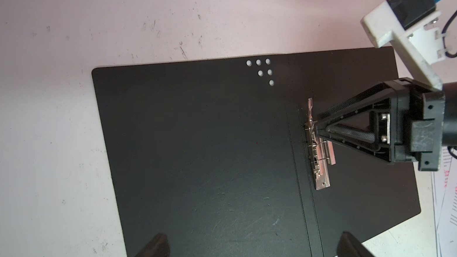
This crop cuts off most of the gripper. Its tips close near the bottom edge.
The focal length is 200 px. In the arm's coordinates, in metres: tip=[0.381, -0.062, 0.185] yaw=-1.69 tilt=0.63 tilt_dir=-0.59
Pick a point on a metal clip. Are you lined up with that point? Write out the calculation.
Metal clip: at (321, 151)
Spot straight below the gripper: (206, 189)
Gap right in the image ~ 0.179 m
Gap up in the image ~ 0.046 m
Image right, in the arm's axes = (cos(yaw), sin(yaw)) = (cos(-1.69), sin(-1.69)) = (-0.119, -0.993)
Image up, in the arm's axes = (-sin(yaw), cos(yaw)) = (0.993, -0.119)
Move = gap right * image right + gap up * image up = 0.179 * (-0.119, -0.993) + 0.046 * (0.993, -0.119) = (0.024, -0.183) m
Goal = tip + move = (0.381, -0.062) + (0.024, -0.183) = (0.405, -0.245) m
Length of the move = sqrt(0.024**2 + (-0.183)**2) = 0.185 m
Lined up (within 0.02 m)? 0.185 >= 0.02, so no
